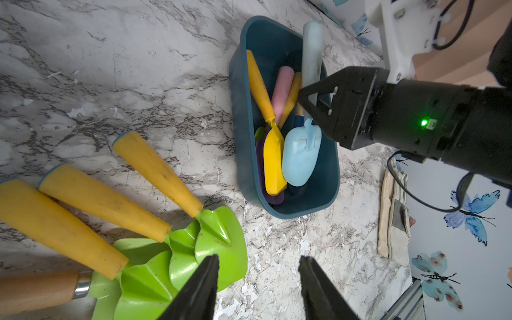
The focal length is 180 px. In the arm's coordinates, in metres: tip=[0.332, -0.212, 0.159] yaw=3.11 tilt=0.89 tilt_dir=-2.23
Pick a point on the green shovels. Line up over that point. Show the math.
Green shovels: at (222, 235)
Going straight down, the gripper lands at: (191, 234)
Error right in the picture: about 0.033 m
Error up in the picture: about -0.004 m
Picture right, in the arm's axes = (cos(yaw), sin(yaw)) = (cos(3.11), sin(3.11)) = (-1.000, 0.032)
Picture up, in the arm's axes = (-sin(yaw), cos(yaw)) = (-0.032, -1.000)
Move = error right * picture right + error up * picture up = 0.033 * (-1.000, 0.032) + (-0.004) * (-0.032, -1.000) = (-0.033, 0.005) m
New position = tip + move = (0.332, -0.212) + (-0.033, 0.005) = (0.299, -0.207) m
Distance to move = sqrt((-0.033)^2 + 0.005^2) = 0.033 m
Already lined up (within 0.02 m)? 0.033 >= 0.02, so no
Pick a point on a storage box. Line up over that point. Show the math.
Storage box: at (241, 138)
Going straight down, the gripper lands at: (191, 234)
Error right in the picture: about 0.050 m
Error up in the picture: about 0.106 m
Picture right, in the arm's axes = (cos(yaw), sin(yaw)) = (cos(3.11), sin(3.11)) = (-1.000, 0.032)
Picture up, in the arm's axes = (-sin(yaw), cos(yaw)) = (-0.032, -1.000)
Move = error right * picture right + error up * picture up = 0.050 * (-1.000, 0.032) + 0.106 * (-0.032, -1.000) = (-0.053, -0.104) m
New position = tip + move = (0.332, -0.212) + (-0.053, -0.104) = (0.279, -0.316) m
Distance to move = sqrt((-0.053)^2 + (-0.104)^2) = 0.117 m
Already lined up (within 0.02 m)? 0.117 >= 0.02, so no
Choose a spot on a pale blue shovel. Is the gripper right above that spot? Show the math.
Pale blue shovel: at (300, 158)
Going straight down, the gripper lands at: (191, 234)
Error right in the picture: about 0.123 m
Error up in the picture: about 0.086 m
Picture right, in the arm's axes = (cos(yaw), sin(yaw)) = (cos(3.11), sin(3.11)) = (-1.000, 0.032)
Picture up, in the arm's axes = (-sin(yaw), cos(yaw)) = (-0.032, -1.000)
Move = error right * picture right + error up * picture up = 0.123 * (-1.000, 0.032) + 0.086 * (-0.032, -1.000) = (-0.126, -0.082) m
New position = tip + move = (0.332, -0.212) + (-0.126, -0.082) = (0.206, -0.294) m
Distance to move = sqrt((-0.126)^2 + (-0.082)^2) = 0.150 m
Lined up (within 0.02 m)? 0.150 >= 0.02, so no
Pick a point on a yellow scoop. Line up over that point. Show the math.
Yellow scoop: at (272, 161)
Going straight down, the gripper lands at: (191, 234)
Error right in the picture: about 0.096 m
Error up in the picture: about 0.083 m
Picture right, in the arm's axes = (cos(yaw), sin(yaw)) = (cos(3.11), sin(3.11)) = (-1.000, 0.032)
Picture up, in the arm's axes = (-sin(yaw), cos(yaw)) = (-0.032, -1.000)
Move = error right * picture right + error up * picture up = 0.096 * (-1.000, 0.032) + 0.083 * (-0.032, -1.000) = (-0.099, -0.080) m
New position = tip + move = (0.332, -0.212) + (-0.099, -0.080) = (0.233, -0.292) m
Distance to move = sqrt((-0.099)^2 + (-0.080)^2) = 0.127 m
Already lined up (within 0.02 m)? 0.127 >= 0.02, so no
